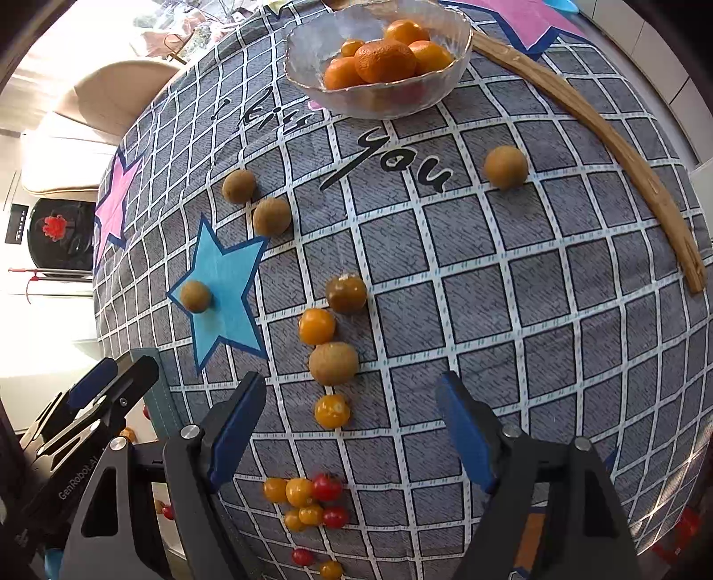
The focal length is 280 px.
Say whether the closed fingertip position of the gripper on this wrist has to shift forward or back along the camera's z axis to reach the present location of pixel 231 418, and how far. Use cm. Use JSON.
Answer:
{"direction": "back", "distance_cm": 4.9}

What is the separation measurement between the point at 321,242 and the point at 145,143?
1.251ft

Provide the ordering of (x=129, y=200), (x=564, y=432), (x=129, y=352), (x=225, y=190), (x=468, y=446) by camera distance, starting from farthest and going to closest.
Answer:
(x=129, y=200) → (x=129, y=352) → (x=225, y=190) → (x=564, y=432) → (x=468, y=446)

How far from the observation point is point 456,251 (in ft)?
0.466

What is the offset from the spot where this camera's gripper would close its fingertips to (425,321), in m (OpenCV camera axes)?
(0.041, -0.026, 0.019)

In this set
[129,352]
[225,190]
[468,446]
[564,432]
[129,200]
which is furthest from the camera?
[129,200]

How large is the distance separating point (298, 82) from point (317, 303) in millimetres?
147

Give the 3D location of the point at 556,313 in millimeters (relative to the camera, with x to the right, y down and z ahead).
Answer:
(116, 6, 122)

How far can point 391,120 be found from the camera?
15.4 centimetres

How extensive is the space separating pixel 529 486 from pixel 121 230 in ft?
1.497

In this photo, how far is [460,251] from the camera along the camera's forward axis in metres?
0.141

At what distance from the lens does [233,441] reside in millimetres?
77

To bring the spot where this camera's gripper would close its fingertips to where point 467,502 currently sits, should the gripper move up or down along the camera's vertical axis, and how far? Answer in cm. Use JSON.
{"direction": "down", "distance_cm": 9.6}

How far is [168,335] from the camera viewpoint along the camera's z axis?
228mm

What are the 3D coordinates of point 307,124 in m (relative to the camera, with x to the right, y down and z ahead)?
(-0.032, -0.135, 0.173)

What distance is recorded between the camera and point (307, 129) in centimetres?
17.4

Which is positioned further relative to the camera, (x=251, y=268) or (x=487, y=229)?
(x=251, y=268)

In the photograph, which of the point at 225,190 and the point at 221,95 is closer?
the point at 225,190

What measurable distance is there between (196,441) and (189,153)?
0.960ft

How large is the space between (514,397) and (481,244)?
90 millimetres

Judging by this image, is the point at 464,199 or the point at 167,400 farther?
the point at 167,400

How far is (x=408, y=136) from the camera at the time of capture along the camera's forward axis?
149 mm

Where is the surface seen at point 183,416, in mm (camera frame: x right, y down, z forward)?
(-168, 114, 223)

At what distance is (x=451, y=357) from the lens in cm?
14.4

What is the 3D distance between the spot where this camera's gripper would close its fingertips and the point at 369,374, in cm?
3.3

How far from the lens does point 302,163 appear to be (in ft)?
0.581

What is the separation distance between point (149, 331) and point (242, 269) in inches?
6.28
